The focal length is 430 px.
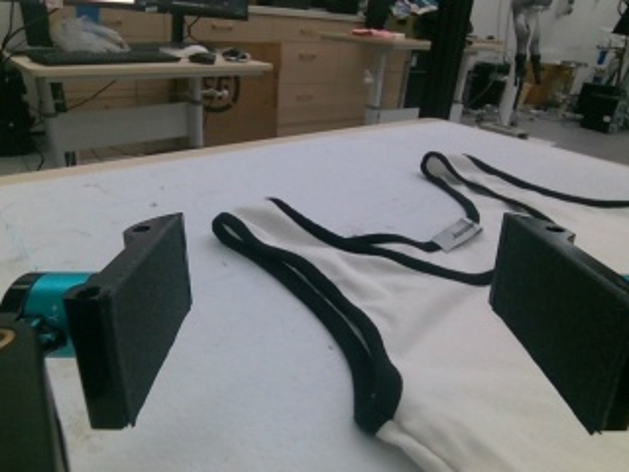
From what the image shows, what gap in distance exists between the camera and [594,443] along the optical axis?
0.160 m

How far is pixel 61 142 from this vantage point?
5.216ft

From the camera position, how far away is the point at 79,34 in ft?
4.513

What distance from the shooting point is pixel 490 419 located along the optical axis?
6.54 inches

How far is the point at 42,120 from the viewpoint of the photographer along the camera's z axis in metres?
1.546

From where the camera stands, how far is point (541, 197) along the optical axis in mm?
407

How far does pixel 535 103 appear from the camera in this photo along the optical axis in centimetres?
422.7

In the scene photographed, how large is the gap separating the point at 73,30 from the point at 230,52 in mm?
548

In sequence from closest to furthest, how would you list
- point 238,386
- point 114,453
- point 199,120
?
point 114,453
point 238,386
point 199,120

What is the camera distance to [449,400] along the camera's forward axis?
6.81 inches

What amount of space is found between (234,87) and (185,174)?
211.1 centimetres

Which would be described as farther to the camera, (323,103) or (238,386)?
(323,103)

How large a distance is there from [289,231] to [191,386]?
0.147 m

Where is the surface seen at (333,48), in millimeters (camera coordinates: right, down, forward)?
(125, -1263, 2869)

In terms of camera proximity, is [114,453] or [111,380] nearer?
[111,380]

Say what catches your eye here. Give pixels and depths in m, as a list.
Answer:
- black-trimmed armhole (319, 303): 0.220 m

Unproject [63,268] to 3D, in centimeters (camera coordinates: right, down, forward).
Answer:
(-13.9, 1.8, 23.1)

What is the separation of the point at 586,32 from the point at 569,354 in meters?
4.885
